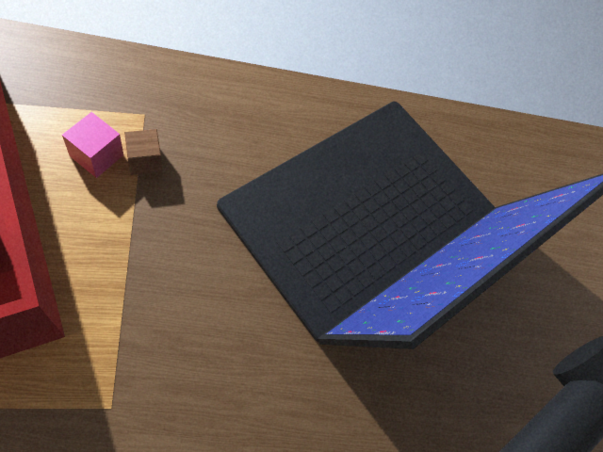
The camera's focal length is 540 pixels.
What is the distance between the cube near column 143, row 152 and the spot at column 410, row 368, measured point to point? -> Somewhere around 42.5 cm.
Report the point-to-point distance between the spot at column 344, row 213 and the laptop near column 389, row 232. -> The distance is about 6.5 cm.
What's the depth to the laptop near column 389, row 232? -> Around 72.1 cm.
